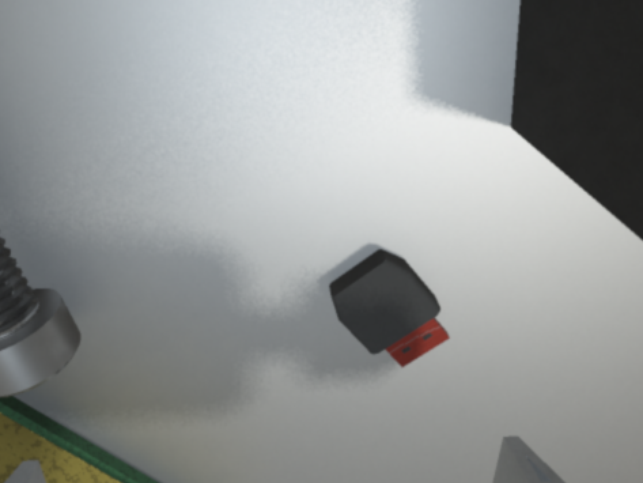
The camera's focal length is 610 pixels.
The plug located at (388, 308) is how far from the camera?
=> 14.2 cm
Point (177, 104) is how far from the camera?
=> 12.4 cm
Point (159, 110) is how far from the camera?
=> 12.4 cm
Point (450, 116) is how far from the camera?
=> 13.1 cm
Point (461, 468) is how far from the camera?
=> 18.1 cm
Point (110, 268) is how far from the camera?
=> 14.0 cm
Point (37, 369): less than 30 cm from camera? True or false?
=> True
